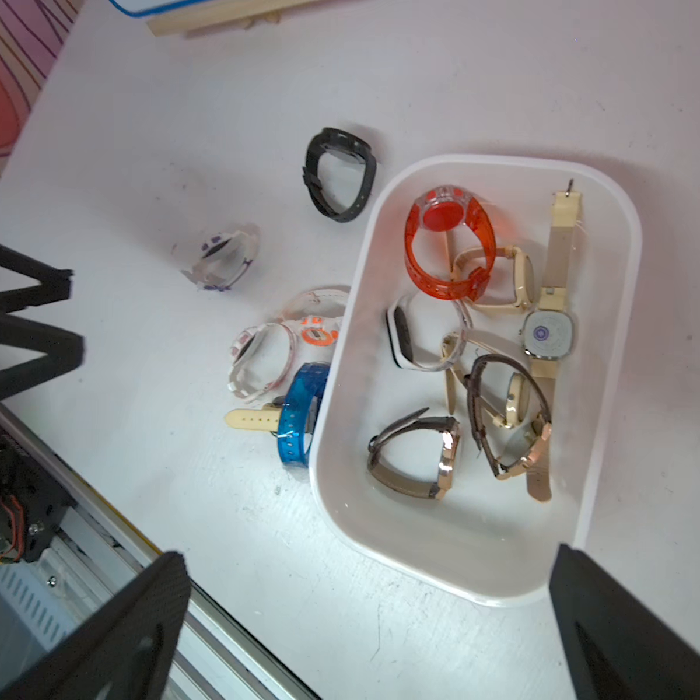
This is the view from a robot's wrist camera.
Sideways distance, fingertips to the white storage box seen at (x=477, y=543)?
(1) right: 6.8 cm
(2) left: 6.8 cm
(1) right: 6.8 cm
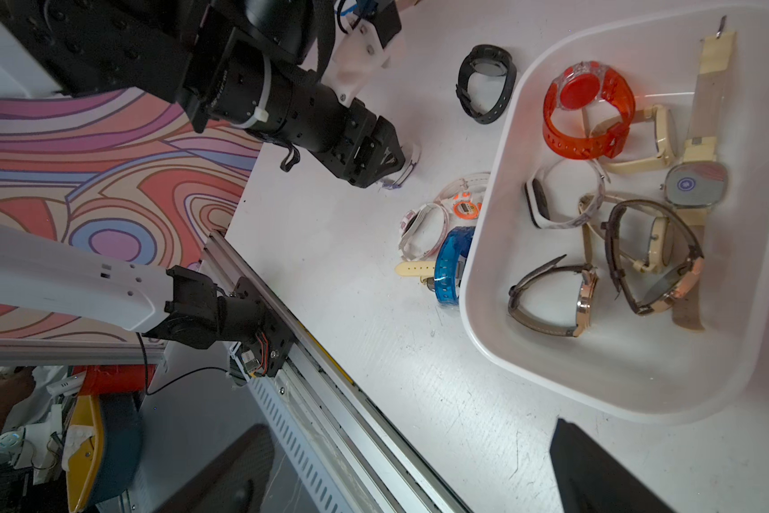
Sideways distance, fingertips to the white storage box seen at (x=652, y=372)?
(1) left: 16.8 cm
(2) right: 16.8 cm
(2) right: 16.8 cm
